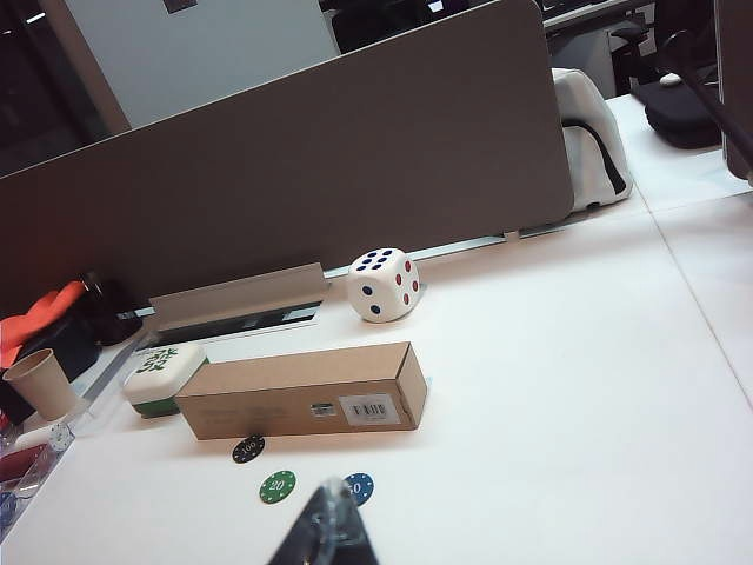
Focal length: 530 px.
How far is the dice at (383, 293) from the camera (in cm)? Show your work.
Physical size: about 10.6 cm
Opposite edges: (383, 248), (383, 321)
Size in the image = 321 - 248 = 73 px
Distance from the camera = focal length * physical size / size in the image = 530 * 10.6 / 73 = 77.0 cm
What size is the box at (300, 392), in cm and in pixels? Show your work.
Physical size: about 29.7 cm
Opposite edges: (177, 400), (424, 384)
Size in the image = sqrt((424 - 177)^2 + (400 - 384)^2) = 248 px
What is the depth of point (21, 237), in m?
1.032
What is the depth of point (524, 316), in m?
0.667
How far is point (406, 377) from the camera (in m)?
0.549
